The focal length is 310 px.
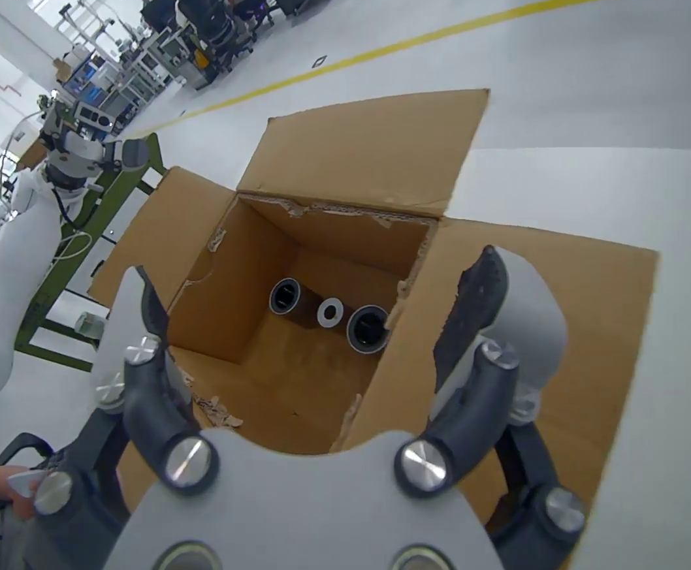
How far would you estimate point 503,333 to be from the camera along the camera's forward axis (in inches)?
3.28

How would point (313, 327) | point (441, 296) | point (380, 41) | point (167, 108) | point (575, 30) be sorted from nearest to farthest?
point (441, 296) < point (313, 327) < point (575, 30) < point (380, 41) < point (167, 108)

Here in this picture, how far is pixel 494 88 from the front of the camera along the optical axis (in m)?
1.274

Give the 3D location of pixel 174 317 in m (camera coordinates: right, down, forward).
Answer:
(-0.226, 0.044, 0.394)

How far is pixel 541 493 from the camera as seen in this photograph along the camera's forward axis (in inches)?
2.81

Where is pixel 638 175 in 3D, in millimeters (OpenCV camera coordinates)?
(307, -112, 317)

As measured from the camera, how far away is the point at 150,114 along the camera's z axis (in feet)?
13.870

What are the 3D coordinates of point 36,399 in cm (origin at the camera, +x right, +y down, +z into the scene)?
(-239.6, 91.8, 218.6)

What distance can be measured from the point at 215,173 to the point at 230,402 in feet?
7.528

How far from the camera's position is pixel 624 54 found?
1.030m

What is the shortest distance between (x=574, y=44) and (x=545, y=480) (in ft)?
5.684

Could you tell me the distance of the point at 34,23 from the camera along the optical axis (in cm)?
332.6

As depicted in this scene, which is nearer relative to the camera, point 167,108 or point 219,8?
point 219,8

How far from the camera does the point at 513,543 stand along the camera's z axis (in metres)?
0.065

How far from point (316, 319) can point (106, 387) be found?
14.18 inches

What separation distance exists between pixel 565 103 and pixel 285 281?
1.290m

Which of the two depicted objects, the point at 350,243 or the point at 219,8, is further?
the point at 219,8

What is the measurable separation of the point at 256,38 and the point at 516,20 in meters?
3.334

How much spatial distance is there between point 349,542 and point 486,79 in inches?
66.90

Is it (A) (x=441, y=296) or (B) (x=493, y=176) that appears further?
(B) (x=493, y=176)

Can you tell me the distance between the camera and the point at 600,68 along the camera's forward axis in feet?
3.479

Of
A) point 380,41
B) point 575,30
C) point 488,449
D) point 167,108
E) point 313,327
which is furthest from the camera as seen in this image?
point 167,108

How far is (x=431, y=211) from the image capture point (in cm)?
23.8
